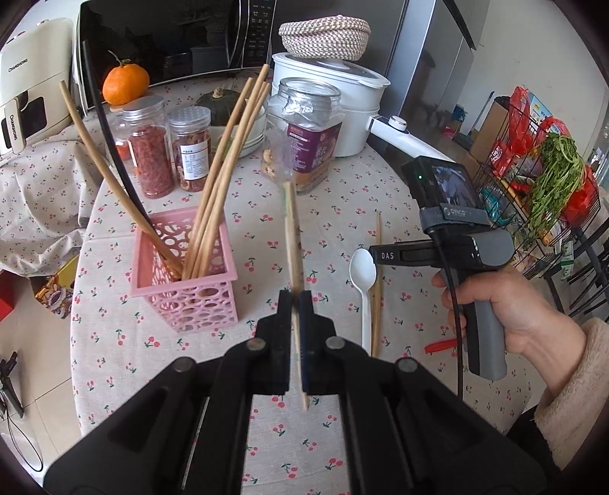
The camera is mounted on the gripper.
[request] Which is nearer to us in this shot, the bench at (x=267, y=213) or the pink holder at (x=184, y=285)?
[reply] pink holder
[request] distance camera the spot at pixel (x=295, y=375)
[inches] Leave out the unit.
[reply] 7.7
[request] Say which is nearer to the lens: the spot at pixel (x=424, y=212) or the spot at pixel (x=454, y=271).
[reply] spot at pixel (x=454, y=271)
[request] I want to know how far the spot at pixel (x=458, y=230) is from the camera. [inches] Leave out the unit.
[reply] 6.0
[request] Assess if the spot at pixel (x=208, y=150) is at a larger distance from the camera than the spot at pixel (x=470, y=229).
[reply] Yes
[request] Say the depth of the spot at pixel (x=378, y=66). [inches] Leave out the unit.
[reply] 17.5
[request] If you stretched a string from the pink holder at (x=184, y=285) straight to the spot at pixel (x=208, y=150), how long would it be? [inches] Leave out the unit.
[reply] 8.9
